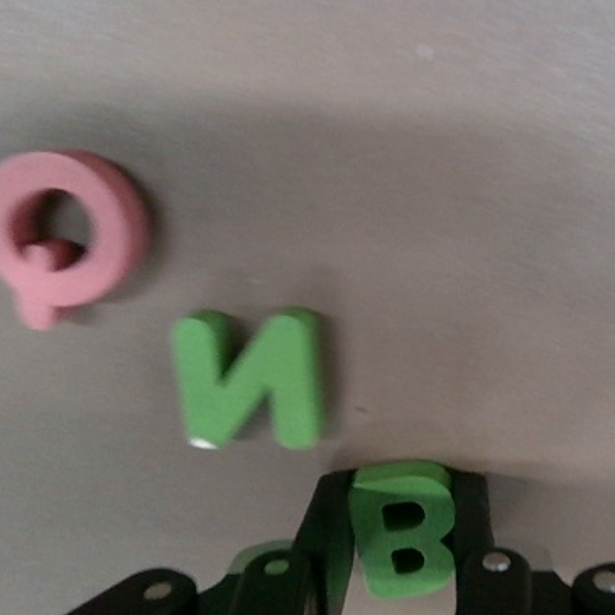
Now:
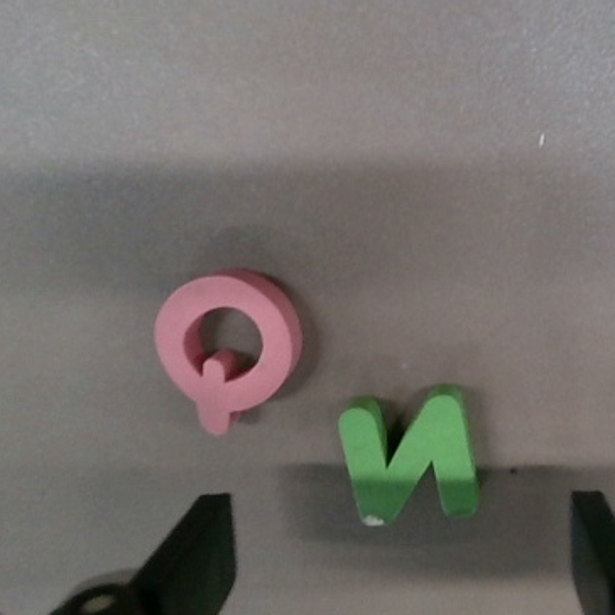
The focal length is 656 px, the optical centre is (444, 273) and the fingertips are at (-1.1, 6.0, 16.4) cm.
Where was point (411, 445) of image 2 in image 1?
[247, 364]
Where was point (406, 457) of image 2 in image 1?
[240, 377]
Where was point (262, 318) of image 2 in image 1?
[99, 208]
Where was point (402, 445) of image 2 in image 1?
[237, 363]
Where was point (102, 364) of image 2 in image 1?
out of view
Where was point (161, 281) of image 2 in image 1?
out of view
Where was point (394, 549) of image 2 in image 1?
[224, 485]
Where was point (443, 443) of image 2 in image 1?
[282, 367]
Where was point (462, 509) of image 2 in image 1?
[298, 441]
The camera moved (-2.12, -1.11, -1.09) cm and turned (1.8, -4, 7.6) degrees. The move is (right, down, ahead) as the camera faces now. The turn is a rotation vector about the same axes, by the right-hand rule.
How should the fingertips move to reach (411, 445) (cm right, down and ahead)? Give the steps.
In image 1: (247, 364)
Lens distortion: small
Corrected for the turn = (247, 364) rotated by (-1.8, 4, -7.6) degrees = (310, 405)
Shift in x = 310 - 411 = -101 px
Pixels from centre = 310 - 444 = -134 px
Depth = (focal length * move right - pixels from centre * move ahead) / shift = (656 * (-2.12) - (-134) * (-1.09)) / (-101) = (-1390.72 - 146.06) / (-101) = -1536.78 / (-101) = 15.2 cm
Right of the camera = (x - centre x) * depth / focal length = (411 - 444) * 15.2 / 656 = -0.8 cm
Down from the camera = (y - centre y) * depth / focal length = (445 - 273) * 15.2 / 656 = 4.0 cm
From the fingertips = (right, down, depth) - fingertips = (-0.8, 4.0, 15.2) - (-1.1, 6.0, 16.4) = (0.3, -2.0, -1.2) cm
Is that point where the fingertips would close? no
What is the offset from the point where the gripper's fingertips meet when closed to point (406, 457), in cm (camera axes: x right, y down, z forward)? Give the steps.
In image 1: (240, 377)
Lens distortion: small
Corrected for the turn = (240, 377) rotated by (-1.8, 4, -7.6) degrees = (305, 419)
Shift in x = 305 - 406 = -101 px
Pixels from centre = 305 - 444 = -139 px
Depth = (focal length * move right - pixels from centre * move ahead) / shift = (656 * (-2.12) - (-139) * (-1.09)) / (-101) = (-1390.72 - 151.51) / (-101) = -1542.23 / (-101) = 15.3 cm
Right of the camera = (x - centre x) * depth / focal length = (406 - 444) * 15.3 / 656 = -0.9 cm
Down from the camera = (y - centre y) * depth / focal length = (457 - 273) * 15.3 / 656 = 4.3 cm
From the fingertips = (right, down, depth) - fingertips = (-0.9, 4.3, 15.3) - (-1.1, 6.0, 16.4) = (0.2, -1.7, -1.1) cm
Is that point where the fingertips would close? no
